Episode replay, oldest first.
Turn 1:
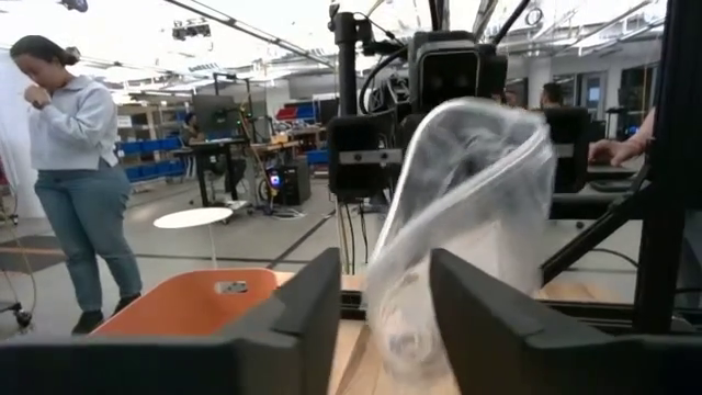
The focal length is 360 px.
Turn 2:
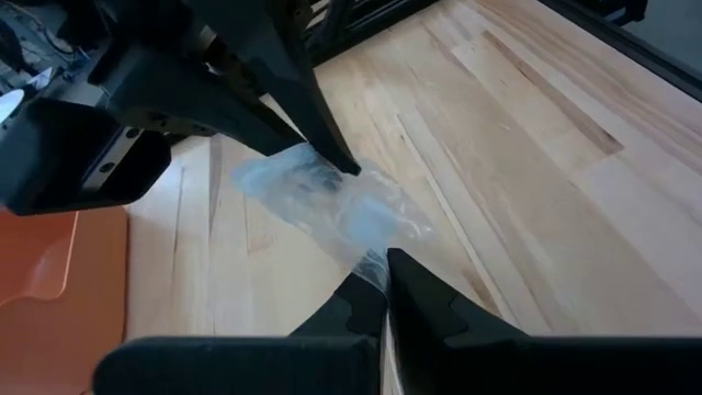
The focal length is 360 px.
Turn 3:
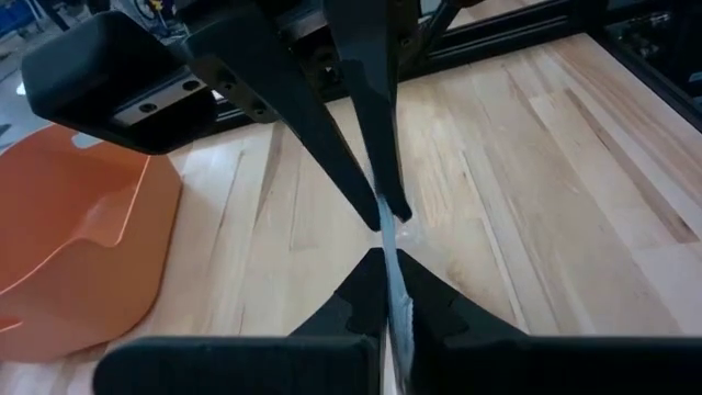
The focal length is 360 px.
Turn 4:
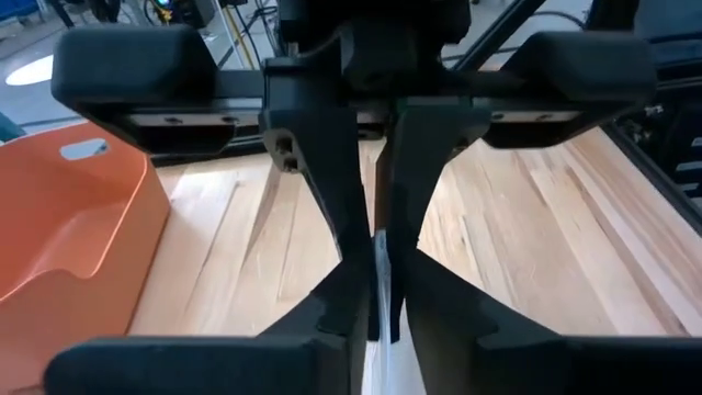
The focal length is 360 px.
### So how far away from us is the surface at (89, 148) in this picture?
0.43 m.

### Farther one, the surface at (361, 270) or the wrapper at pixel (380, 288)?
The wrapper at pixel (380, 288).

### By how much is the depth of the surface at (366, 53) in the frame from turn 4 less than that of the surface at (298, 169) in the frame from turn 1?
4.45 m.

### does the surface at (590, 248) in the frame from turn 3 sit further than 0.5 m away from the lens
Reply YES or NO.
NO.

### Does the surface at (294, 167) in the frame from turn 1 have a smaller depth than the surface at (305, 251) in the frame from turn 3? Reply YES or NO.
NO.

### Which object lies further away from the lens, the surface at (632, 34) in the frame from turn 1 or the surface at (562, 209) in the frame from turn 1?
The surface at (632, 34) in the frame from turn 1.

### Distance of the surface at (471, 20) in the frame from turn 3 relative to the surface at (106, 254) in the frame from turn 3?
0.55 m.

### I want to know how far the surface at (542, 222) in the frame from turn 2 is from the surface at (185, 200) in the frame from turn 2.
0.39 m.

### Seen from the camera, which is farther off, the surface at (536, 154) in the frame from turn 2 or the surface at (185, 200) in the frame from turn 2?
The surface at (185, 200) in the frame from turn 2.

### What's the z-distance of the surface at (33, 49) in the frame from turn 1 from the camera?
1.66 m.

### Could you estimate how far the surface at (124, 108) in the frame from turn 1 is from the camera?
4.92 m.

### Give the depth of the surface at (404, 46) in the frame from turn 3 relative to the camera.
0.14 m.

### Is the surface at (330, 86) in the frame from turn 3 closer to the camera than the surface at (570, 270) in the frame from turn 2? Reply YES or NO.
NO.

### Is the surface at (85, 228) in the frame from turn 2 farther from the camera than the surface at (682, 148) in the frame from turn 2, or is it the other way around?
The surface at (85, 228) in the frame from turn 2.

